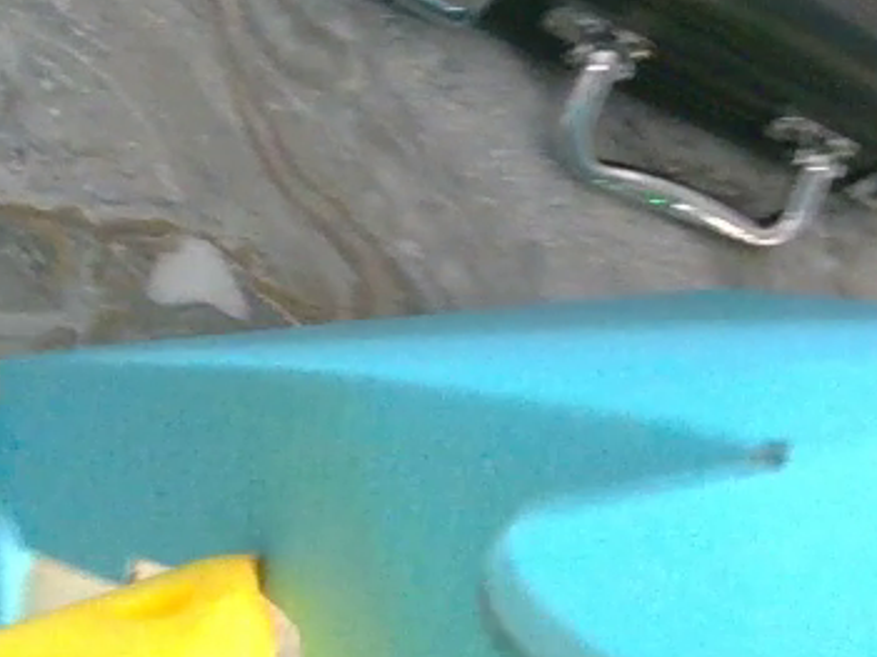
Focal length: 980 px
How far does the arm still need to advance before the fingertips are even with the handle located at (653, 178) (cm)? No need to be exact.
about 22 centimetres
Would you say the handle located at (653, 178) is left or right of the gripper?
right
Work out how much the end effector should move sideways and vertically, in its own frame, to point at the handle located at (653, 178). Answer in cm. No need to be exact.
right 4 centimetres, down 4 centimetres
